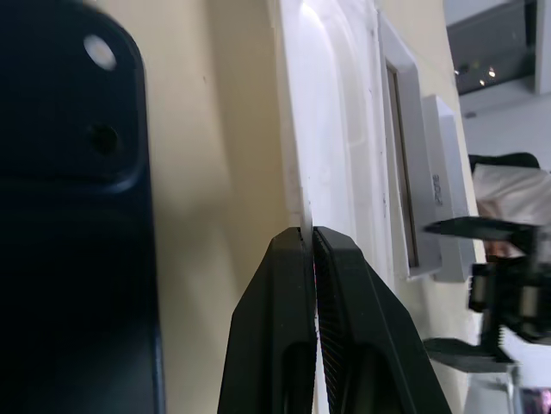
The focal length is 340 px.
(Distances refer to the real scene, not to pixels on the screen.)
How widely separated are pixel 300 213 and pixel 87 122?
0.062 m

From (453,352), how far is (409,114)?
0.199 m

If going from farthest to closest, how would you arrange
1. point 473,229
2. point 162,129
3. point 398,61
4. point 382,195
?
point 398,61
point 473,229
point 382,195
point 162,129

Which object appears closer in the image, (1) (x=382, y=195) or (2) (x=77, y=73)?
(2) (x=77, y=73)

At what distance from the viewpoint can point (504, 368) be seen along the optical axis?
22.5 centimetres

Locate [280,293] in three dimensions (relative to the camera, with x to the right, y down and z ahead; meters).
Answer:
(0.001, 0.016, 0.066)

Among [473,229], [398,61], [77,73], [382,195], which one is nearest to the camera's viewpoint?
[77,73]

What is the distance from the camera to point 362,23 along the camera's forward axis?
0.167m

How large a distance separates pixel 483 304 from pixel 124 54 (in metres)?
0.279

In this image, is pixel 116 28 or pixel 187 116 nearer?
pixel 116 28

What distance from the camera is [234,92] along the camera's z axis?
129 millimetres

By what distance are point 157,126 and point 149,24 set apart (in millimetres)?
32

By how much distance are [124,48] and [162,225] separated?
0.048 meters

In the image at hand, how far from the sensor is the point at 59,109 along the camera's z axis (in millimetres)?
72

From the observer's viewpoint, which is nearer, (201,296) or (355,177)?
(201,296)

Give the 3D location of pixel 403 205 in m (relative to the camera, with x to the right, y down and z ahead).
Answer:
(0.111, -0.003, 0.296)

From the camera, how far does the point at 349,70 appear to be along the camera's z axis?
164 millimetres

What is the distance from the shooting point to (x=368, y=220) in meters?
0.159

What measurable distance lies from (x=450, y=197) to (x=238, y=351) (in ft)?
1.018

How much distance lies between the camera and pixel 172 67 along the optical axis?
0.354 feet

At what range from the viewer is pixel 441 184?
318 mm

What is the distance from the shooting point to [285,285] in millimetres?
67

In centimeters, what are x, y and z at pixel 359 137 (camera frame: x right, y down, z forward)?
(4.0, -3.5, 16.3)
